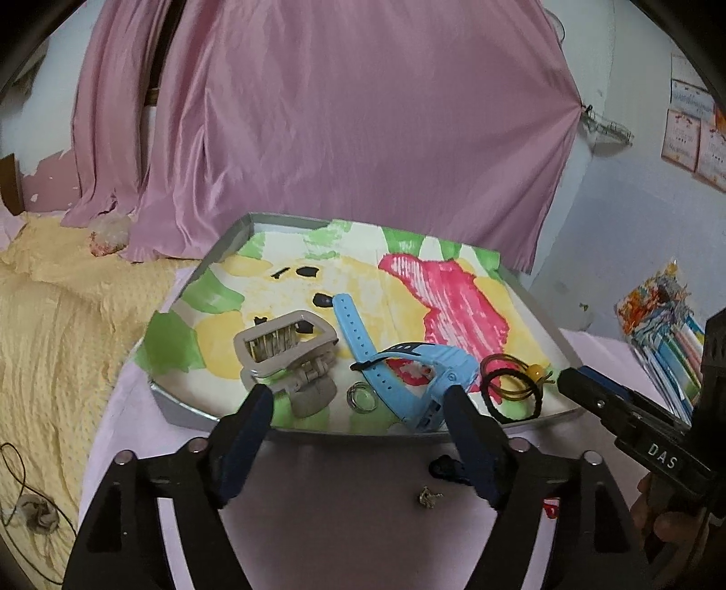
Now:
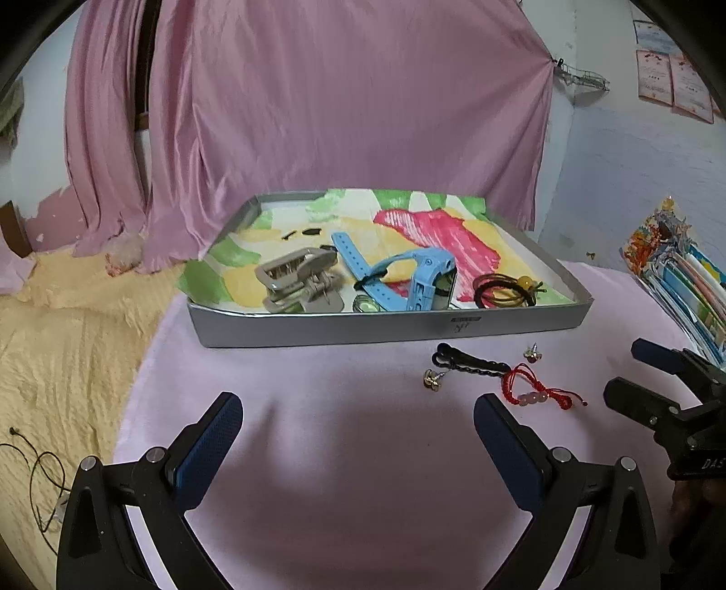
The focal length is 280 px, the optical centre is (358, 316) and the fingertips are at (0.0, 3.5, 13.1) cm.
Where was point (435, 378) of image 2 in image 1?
[432, 497]
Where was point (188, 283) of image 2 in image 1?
[148, 354]
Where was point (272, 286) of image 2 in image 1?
[252, 371]
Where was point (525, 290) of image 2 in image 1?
[534, 382]
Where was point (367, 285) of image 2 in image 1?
[367, 370]
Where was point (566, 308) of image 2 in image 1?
[570, 413]
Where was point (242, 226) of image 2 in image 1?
[229, 252]
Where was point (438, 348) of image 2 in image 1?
[438, 459]
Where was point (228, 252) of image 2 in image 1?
[205, 292]
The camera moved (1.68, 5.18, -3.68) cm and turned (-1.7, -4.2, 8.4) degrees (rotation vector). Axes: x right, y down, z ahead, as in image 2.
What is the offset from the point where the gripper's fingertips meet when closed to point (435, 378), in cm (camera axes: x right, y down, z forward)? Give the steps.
In image 1: (432, 497)
Lens distortion: too large to triangulate
Depth ≈ 16.5 cm
Right of the camera ≈ 4.7 cm
Down from the camera ≈ 3.8 cm
From the fingertips = (right, down, depth) - fingertips = (4.7, 3.8, 16.5) - (0.0, 3.5, 13.1) = (4.7, 0.3, 3.4) cm
If I closed now, would that point be between the fingertips? no
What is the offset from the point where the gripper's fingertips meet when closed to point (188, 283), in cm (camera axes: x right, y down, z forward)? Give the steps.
In image 1: (148, 354)
Lens distortion: too large to triangulate
Depth ≈ 15.4 cm
Right of the camera ≈ -10.9 cm
Down from the camera ≈ -2.1 cm
From the fingertips = (right, down, depth) - fingertips = (-10.9, -2.1, 15.4) - (0.0, 3.5, 13.1) = (-10.9, -5.6, 2.3) cm
If I closed now, would that point be between the fingertips? no
